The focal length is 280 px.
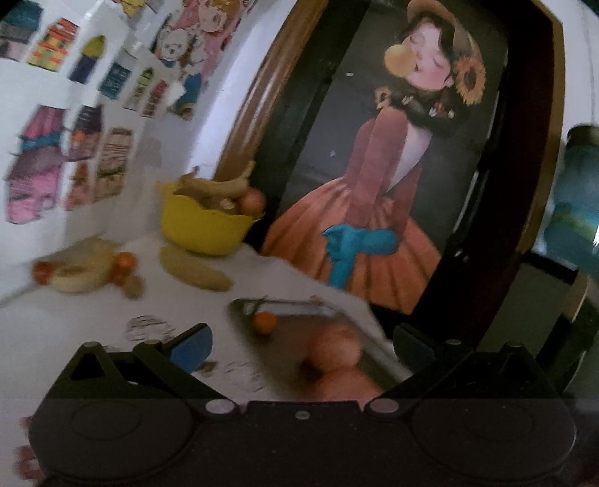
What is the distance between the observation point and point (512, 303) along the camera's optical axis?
0.650 m

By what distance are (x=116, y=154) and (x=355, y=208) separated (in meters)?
0.702

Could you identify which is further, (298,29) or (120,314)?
(298,29)

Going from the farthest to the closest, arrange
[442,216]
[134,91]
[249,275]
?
[442,216] > [249,275] > [134,91]

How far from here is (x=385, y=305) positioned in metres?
0.960

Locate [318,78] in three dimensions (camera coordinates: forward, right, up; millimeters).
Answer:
(744, 51, 559)

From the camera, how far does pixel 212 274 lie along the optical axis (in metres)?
0.391

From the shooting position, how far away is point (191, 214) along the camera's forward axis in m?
0.433

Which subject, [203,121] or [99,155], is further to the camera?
[203,121]

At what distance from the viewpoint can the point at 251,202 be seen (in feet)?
1.661

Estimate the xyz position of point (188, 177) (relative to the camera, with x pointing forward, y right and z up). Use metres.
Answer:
(0.549, -0.244, 0.173)

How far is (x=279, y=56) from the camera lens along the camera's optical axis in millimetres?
530

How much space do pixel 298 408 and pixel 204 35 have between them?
52.6 cm

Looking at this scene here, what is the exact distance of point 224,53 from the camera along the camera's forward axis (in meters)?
0.453

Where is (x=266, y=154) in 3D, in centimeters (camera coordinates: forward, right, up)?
(80.6, -10.7, 31.5)

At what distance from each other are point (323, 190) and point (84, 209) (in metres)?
0.684

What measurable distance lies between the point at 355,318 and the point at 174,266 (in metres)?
0.333

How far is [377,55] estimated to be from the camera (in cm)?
72.3

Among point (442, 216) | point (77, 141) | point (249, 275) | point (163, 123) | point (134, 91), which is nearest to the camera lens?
point (77, 141)

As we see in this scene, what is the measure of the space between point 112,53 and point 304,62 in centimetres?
71.1

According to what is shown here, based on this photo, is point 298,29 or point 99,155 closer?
point 99,155

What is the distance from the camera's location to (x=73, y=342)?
0.175 m

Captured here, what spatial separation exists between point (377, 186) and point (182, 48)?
0.689 metres
